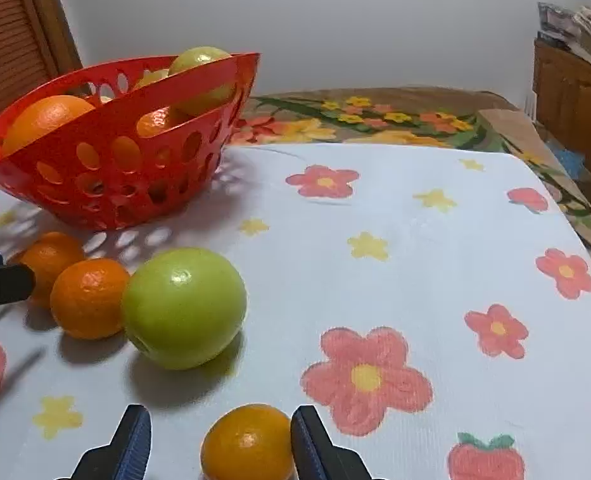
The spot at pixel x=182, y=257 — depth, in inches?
approximately 6.1 in
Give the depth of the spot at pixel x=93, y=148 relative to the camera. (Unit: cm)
approximately 18.2 cm
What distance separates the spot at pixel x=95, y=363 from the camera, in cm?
approximately 16.8 cm
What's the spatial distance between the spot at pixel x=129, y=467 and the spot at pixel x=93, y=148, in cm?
approximately 16.2 cm
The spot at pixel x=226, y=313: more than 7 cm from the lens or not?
yep
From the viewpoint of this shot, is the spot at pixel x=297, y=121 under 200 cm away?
yep
